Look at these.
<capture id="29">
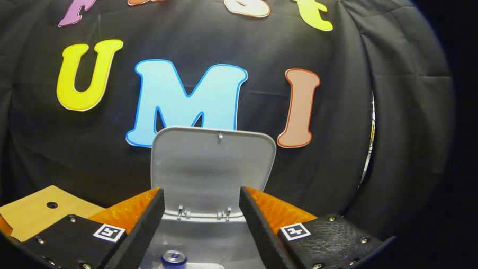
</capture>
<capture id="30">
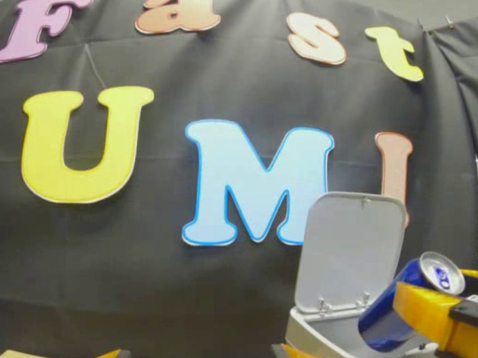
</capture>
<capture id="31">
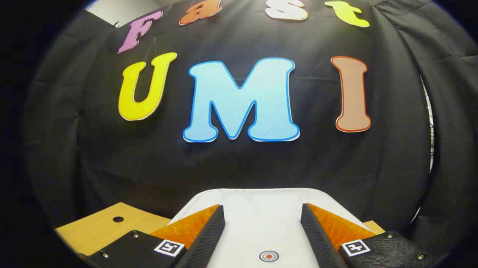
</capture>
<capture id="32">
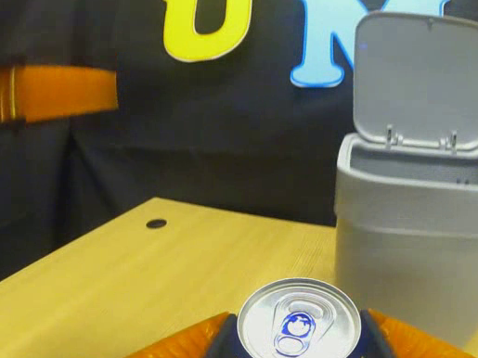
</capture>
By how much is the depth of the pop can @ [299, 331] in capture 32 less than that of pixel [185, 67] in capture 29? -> 321 millimeters
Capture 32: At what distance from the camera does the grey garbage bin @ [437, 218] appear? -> 179 millimeters
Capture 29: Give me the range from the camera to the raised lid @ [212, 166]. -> 244 millimeters
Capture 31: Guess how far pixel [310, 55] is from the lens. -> 439 millimeters
